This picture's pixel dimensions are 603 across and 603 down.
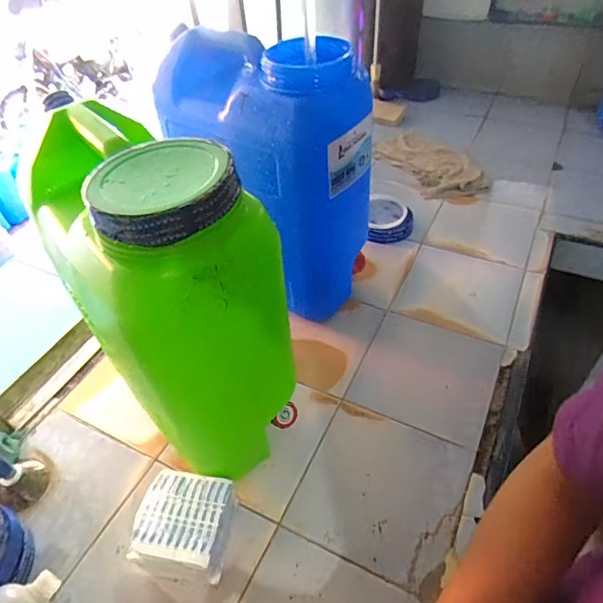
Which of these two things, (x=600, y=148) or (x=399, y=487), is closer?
(x=399, y=487)

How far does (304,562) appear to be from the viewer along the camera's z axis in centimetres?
56.3

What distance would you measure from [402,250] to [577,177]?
487mm

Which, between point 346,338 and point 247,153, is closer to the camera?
point 247,153

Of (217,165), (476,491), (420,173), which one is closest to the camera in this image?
(217,165)

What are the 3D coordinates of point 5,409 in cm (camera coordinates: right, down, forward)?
(-46.1, 16.9, 73.3)

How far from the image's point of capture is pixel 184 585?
0.55 meters

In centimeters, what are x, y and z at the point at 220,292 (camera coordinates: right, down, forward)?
(-7.0, -0.8, 40.3)

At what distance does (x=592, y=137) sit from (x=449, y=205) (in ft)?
1.46

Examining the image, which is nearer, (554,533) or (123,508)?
(554,533)

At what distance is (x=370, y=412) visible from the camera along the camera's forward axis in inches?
27.29

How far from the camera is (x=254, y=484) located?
628mm

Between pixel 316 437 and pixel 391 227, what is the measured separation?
0.47 metres

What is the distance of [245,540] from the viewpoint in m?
0.57

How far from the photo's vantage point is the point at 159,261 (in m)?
0.36

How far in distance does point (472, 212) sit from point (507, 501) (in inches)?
28.66

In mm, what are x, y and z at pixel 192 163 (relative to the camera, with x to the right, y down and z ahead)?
(-90, -114, 389)

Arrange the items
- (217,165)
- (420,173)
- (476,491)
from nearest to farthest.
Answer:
(217,165) → (476,491) → (420,173)

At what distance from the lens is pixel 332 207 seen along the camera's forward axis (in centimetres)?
68.0

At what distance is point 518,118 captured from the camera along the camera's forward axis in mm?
1219

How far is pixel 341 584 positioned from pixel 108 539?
0.979ft

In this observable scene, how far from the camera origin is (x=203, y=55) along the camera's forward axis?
0.63 metres

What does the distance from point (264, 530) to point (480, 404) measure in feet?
1.15
